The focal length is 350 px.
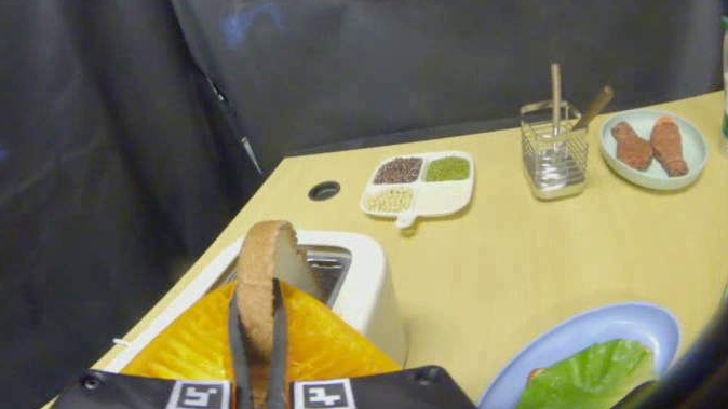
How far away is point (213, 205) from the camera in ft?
2.550

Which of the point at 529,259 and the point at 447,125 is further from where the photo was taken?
the point at 447,125

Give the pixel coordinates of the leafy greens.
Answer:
(573, 394)

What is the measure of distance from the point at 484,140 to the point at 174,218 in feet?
2.157

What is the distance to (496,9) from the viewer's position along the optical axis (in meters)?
0.540

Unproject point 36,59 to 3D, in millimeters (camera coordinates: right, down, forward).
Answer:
(-542, -268, 355)

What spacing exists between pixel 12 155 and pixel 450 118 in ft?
2.713

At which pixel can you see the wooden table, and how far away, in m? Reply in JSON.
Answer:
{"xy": [513, 253], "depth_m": 0.373}

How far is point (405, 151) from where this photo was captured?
2.155ft

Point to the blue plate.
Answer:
(627, 321)

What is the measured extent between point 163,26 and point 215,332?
79.2cm

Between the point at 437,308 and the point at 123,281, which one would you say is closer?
the point at 437,308

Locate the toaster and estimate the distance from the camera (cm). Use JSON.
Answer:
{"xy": [356, 281], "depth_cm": 17.5}

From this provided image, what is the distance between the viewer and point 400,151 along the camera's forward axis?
0.662 meters

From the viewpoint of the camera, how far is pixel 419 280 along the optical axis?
1.241ft

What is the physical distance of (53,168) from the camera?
420 millimetres

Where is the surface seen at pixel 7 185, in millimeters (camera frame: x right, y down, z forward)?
(-542, -5, 341)

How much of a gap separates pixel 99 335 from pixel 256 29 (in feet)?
2.629

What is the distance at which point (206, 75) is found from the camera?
726 mm

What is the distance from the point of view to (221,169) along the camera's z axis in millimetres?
812

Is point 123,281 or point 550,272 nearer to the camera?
point 550,272
